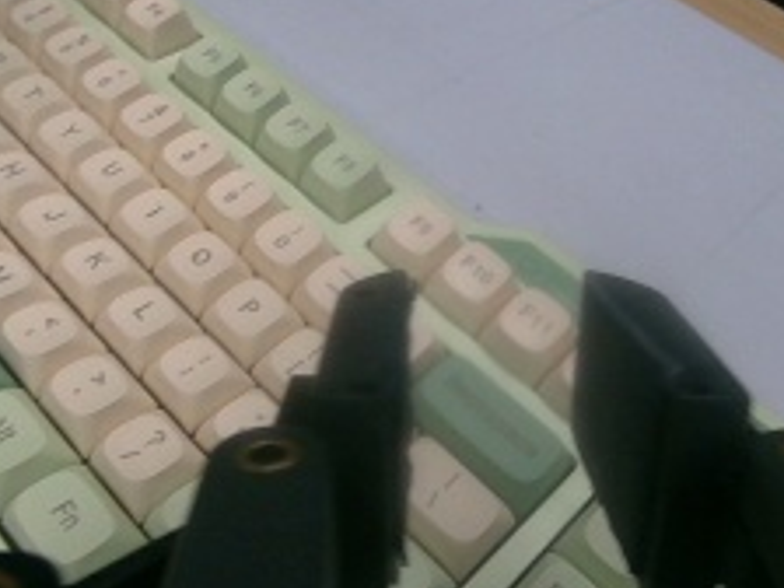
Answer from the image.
In a mirrored copy of the camera image, which side of the green key at (474, 414) would the Ctrl key at (64, 519) appear on: right or left?
Right.
Suppose each object is pasted where the other one was. Is the green key at (474, 414) now to the right or left of the Ctrl key at (64, 519)?
Left.
After rotating the image 180 degrees, would the green key at (474, 414) be shown lower than the Ctrl key at (64, 519)?
Yes.
